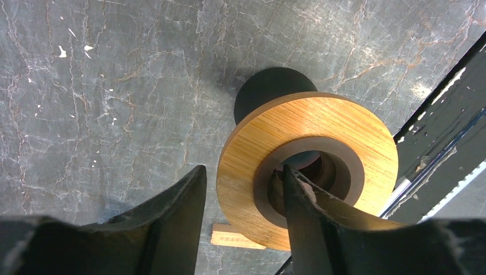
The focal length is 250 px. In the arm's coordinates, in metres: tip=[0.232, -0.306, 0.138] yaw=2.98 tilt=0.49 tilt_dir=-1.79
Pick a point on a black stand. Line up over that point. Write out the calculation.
Black stand: pixel (269, 86)
Spot straight below the gripper: (243, 169)
Gap right in the image ≈ 0.026 m
Gap up in the image ≈ 0.031 m
Image right, in the arm's axes = (cos(yaw), sin(yaw)) = (cos(2.98), sin(2.98)) = (-0.987, 0.161)
Image up, in the arm's axes = (-sin(yaw), cos(yaw)) = (-0.161, -0.987)
Move = gap right × image right + gap up × image up = 0.026 × (-0.987, 0.161) + 0.031 × (-0.161, -0.987) = (-0.031, -0.026) m
New position = tip + move = (0.232, -0.306) + (-0.031, -0.026) = (0.201, -0.332) m
Length of the move = √((-0.031)² + (-0.026)²) = 0.040 m
Lined up before moving (within 0.02 m)? 0.040 ≥ 0.02, so no
